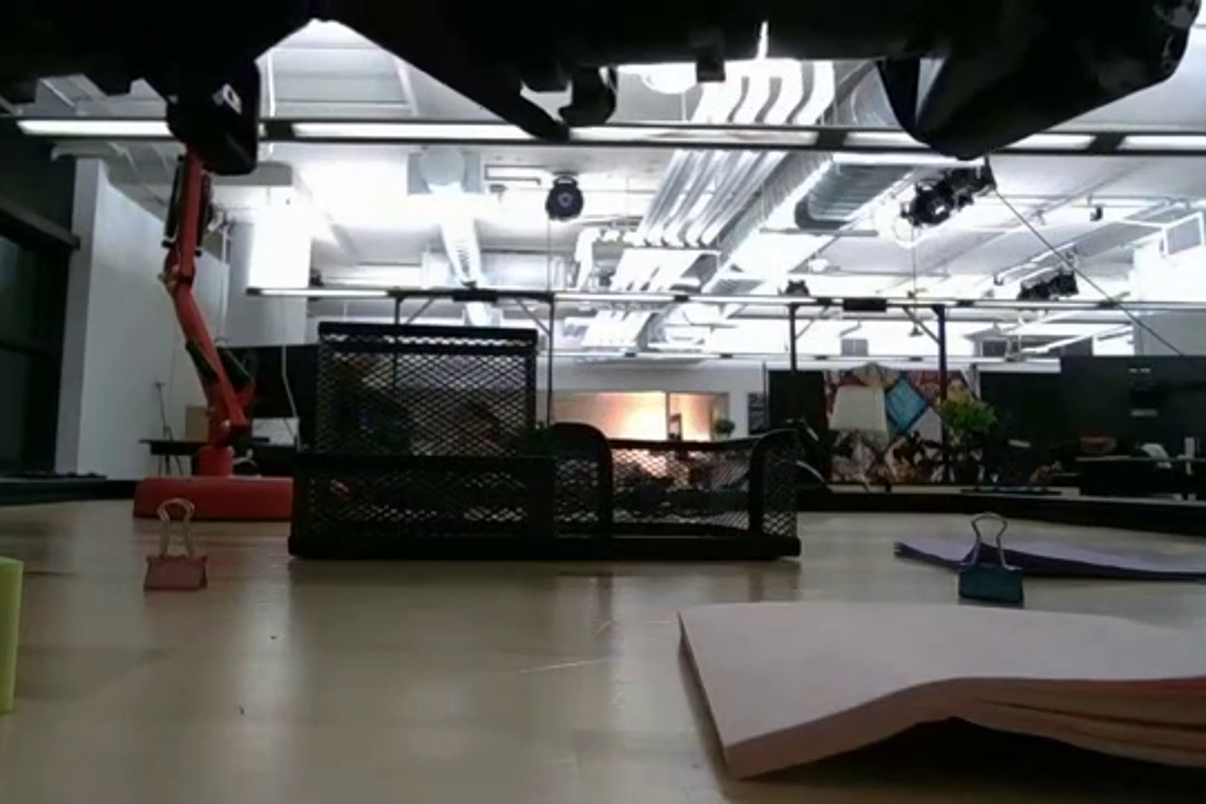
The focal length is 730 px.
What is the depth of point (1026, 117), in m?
0.23
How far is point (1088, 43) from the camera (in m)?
0.20
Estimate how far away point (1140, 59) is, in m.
0.21
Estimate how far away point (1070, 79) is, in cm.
21.1
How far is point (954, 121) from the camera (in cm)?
24.0
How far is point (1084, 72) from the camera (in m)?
0.21
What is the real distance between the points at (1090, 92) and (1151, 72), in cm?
1.5
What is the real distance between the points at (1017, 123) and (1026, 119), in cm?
0.3
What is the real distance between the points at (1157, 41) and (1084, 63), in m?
0.03
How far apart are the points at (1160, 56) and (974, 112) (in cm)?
4.5
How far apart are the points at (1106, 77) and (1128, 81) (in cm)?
0.7
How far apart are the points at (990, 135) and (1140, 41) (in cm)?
4.2
